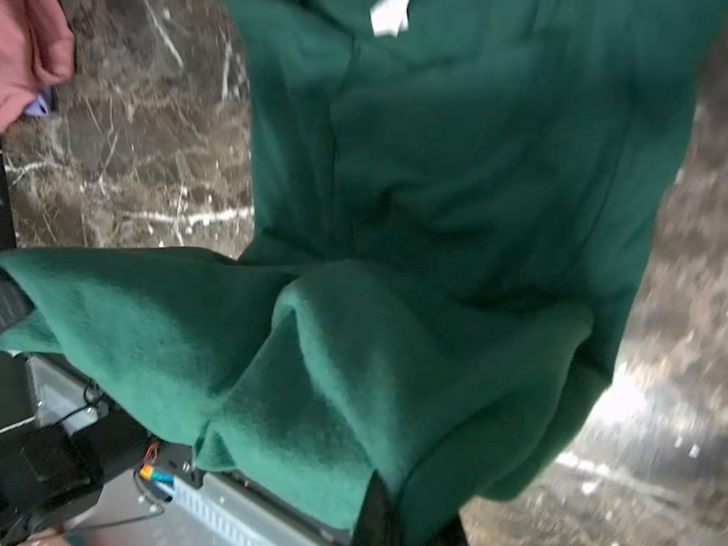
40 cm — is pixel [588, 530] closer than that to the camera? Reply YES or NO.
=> YES
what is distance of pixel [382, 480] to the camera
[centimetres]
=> About 9 cm.
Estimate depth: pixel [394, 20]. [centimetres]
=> Around 23 cm.
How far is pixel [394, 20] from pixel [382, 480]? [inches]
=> Best guess: 9 in.
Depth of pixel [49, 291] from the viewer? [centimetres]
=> Close to 16 cm.
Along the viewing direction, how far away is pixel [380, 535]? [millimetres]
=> 72 mm.
